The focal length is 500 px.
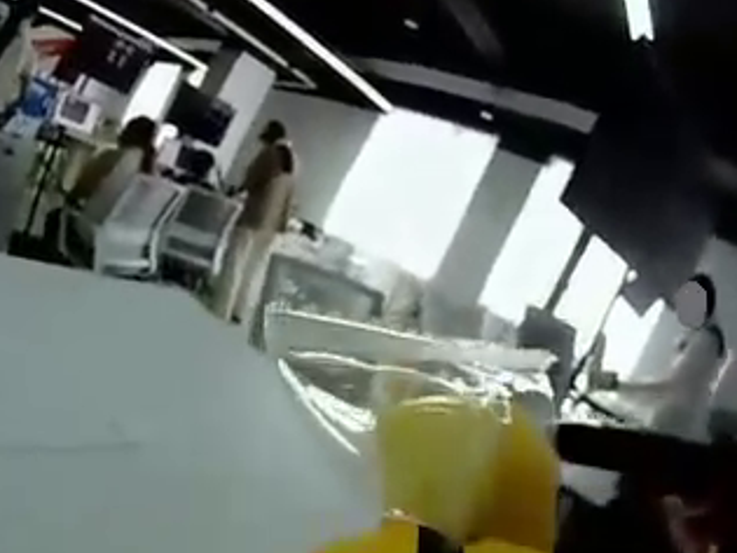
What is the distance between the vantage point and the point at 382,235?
5109 millimetres

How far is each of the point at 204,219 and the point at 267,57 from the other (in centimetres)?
340.9

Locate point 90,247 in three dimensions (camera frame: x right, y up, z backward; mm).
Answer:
(-1378, 147, -2159)

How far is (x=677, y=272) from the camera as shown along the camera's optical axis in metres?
0.975

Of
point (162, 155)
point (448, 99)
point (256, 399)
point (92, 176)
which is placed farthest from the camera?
point (448, 99)

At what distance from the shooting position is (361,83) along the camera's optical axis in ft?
15.961

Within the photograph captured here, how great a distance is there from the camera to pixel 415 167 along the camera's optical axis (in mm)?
5084

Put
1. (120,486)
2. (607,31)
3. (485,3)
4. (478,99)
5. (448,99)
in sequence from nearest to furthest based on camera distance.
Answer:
(120,486), (607,31), (485,3), (478,99), (448,99)

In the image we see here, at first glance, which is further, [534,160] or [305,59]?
[305,59]

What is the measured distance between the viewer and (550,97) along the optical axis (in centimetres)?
349.0

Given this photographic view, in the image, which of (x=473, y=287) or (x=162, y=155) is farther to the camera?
(x=473, y=287)

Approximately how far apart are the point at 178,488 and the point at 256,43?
5554 millimetres

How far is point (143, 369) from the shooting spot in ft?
2.364

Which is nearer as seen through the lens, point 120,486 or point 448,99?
point 120,486

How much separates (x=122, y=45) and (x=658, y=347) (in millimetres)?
4455

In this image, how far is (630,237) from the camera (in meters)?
0.825

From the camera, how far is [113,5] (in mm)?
5122

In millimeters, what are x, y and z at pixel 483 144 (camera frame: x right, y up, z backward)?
(1128, 1337, -4773)

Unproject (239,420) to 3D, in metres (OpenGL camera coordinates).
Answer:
(-0.201, -0.216, -0.719)

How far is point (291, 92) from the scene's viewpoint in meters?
6.055

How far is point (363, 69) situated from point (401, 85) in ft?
1.980

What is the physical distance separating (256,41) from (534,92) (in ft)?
10.691

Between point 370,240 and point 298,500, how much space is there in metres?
4.628
